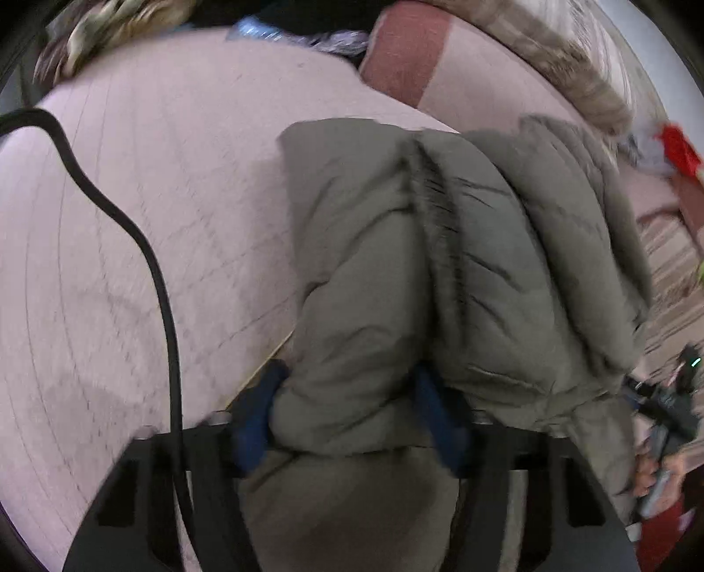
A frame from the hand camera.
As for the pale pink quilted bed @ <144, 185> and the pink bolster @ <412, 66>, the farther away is the pink bolster.
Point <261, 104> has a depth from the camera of 20 centimeters.
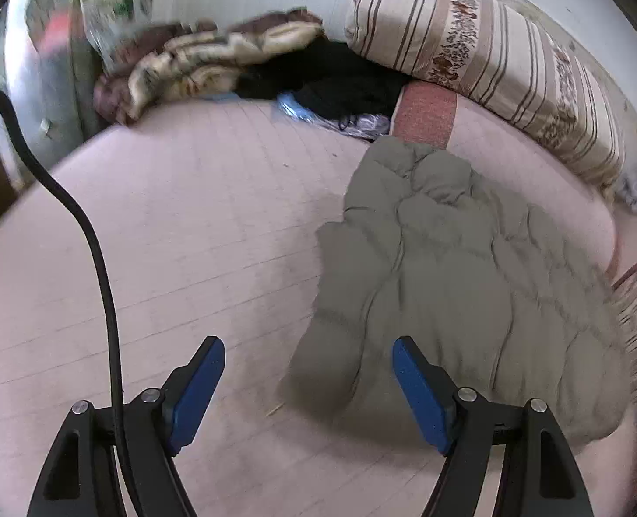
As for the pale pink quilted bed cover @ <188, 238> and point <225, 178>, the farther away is point <225, 178>.
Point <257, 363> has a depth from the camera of 19 centimeters.
